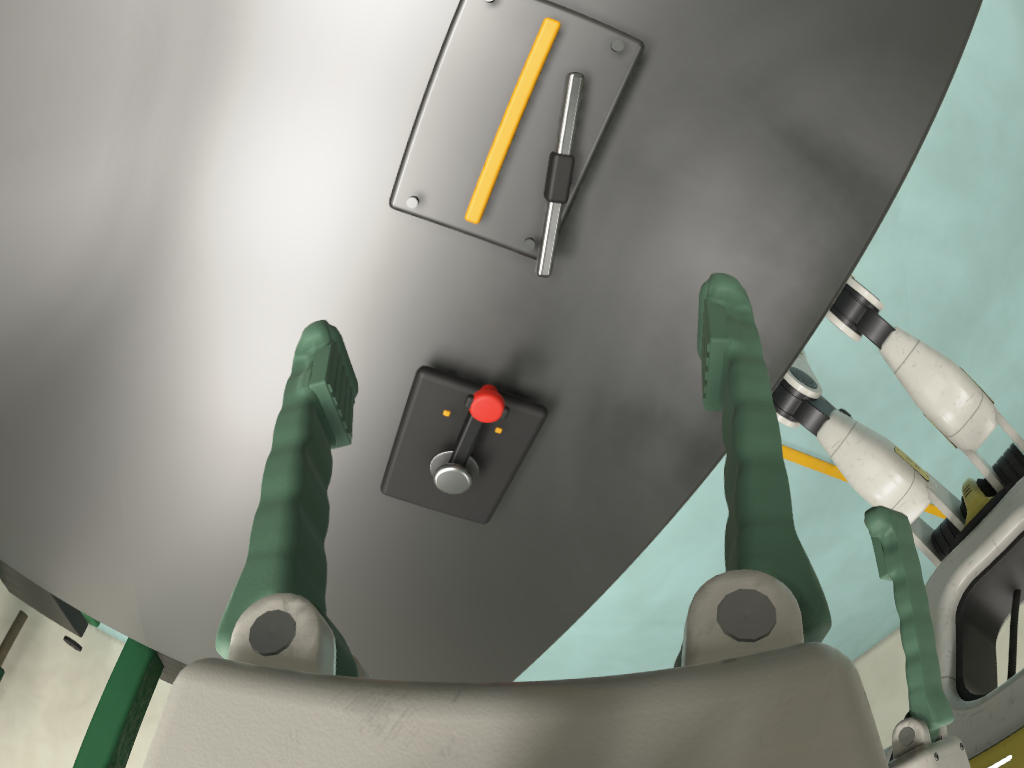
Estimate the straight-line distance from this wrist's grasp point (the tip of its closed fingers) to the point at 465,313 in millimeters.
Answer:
250

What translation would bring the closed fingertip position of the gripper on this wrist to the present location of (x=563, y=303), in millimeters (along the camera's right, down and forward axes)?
(40, -48, 235)

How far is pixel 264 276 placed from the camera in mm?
402

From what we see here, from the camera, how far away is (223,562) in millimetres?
656

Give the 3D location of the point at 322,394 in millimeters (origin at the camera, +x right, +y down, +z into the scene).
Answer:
(-57, 3, 145)

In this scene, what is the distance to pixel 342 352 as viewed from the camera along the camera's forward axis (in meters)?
0.172

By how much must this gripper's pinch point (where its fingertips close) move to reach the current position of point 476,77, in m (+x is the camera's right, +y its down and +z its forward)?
(-0.026, -0.187, 0.119)

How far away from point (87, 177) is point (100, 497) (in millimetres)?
521

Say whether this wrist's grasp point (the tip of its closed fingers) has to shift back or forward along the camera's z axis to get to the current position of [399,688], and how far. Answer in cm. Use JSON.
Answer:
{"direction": "back", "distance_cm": 12.1}

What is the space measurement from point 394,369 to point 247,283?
15.8cm

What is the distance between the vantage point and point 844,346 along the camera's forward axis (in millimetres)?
1358

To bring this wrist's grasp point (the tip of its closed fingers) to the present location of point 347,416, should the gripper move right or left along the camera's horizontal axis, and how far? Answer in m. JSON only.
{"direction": "left", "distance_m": 0.056}

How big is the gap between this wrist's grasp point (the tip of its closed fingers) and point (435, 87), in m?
0.227

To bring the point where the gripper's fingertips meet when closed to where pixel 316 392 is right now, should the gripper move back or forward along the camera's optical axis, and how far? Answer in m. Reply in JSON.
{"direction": "back", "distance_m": 0.032}

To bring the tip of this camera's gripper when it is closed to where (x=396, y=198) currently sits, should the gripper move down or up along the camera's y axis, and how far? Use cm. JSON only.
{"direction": "up", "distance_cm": 11.7}

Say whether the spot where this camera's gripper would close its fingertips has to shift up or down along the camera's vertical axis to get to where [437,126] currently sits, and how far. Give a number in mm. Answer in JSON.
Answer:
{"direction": "up", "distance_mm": 159}

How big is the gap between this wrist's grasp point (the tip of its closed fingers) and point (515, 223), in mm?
203

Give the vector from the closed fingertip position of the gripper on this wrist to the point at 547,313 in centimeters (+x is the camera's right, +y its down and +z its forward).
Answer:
(2.7, -4.1, 24.0)

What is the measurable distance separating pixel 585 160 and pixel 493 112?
7.2 cm

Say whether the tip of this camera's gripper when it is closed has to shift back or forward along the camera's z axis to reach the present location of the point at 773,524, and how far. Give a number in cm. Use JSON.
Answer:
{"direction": "back", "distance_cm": 9.6}
